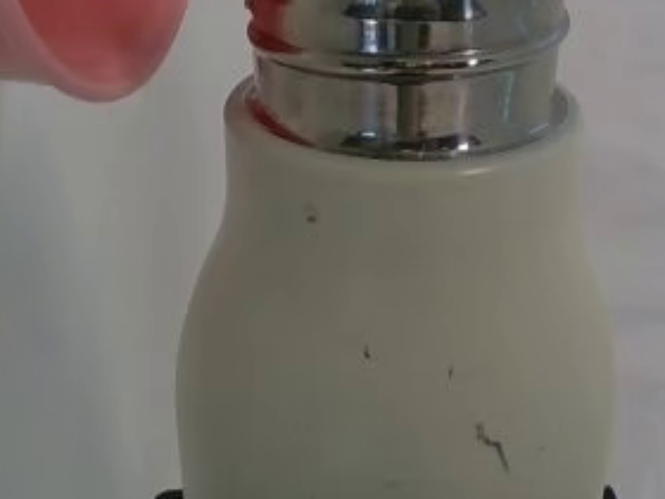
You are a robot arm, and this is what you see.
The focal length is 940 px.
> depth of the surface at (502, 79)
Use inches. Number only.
4.4
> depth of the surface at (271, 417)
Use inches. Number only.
5.0
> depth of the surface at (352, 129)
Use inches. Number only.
4.4
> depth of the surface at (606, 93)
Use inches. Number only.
18.1
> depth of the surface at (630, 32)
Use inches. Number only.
18.1
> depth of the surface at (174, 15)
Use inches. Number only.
5.9
